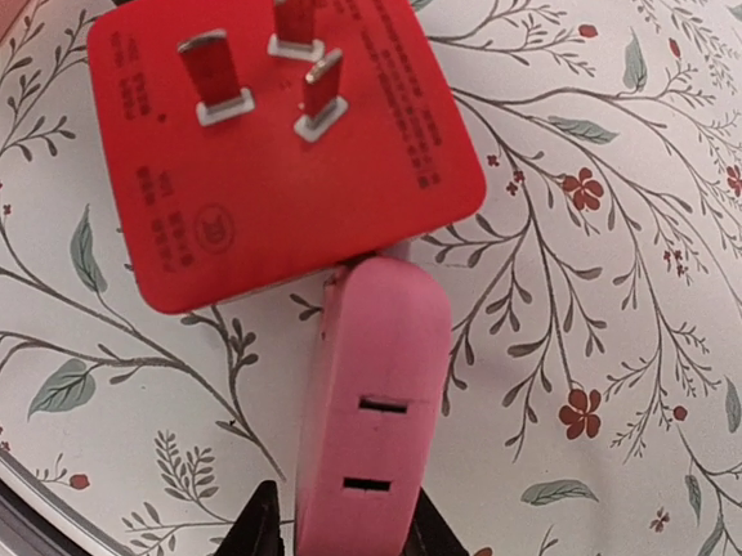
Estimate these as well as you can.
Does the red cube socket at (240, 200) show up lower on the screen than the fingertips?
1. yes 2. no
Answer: 2
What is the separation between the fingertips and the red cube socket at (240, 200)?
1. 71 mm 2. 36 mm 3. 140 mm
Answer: 1
